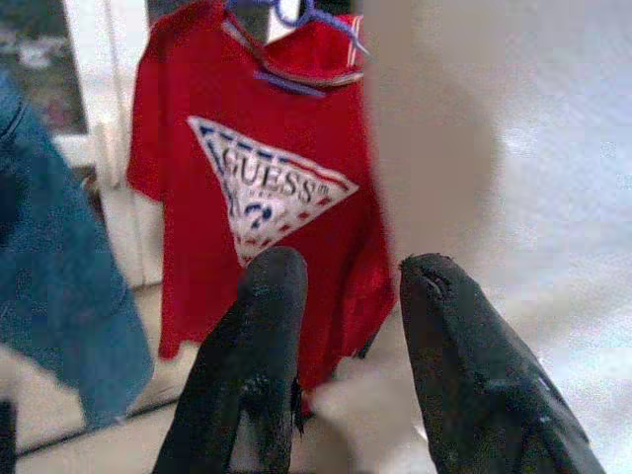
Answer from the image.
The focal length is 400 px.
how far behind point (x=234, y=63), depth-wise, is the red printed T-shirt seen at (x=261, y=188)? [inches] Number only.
3.6
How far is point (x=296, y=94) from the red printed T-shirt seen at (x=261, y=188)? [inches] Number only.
5.8
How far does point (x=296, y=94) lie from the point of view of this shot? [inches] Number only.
18.9
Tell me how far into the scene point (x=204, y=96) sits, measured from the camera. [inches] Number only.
20.1
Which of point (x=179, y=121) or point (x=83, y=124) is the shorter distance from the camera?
point (x=179, y=121)
